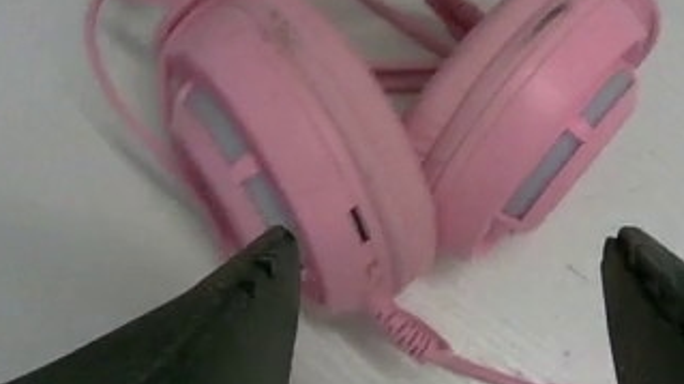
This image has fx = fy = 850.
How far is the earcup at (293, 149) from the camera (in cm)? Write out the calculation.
Real size ≈ 9.6 cm
Endpoints: (211, 4), (380, 301)
Apparent size = √((380 - 211)² + (301 - 4)²) = 342 px
Distance = focal length · real size / apparent size = 850 · 9.6 / 342 = 23.9 cm
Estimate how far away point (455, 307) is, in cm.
30.6
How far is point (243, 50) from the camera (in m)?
0.227
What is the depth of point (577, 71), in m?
0.231
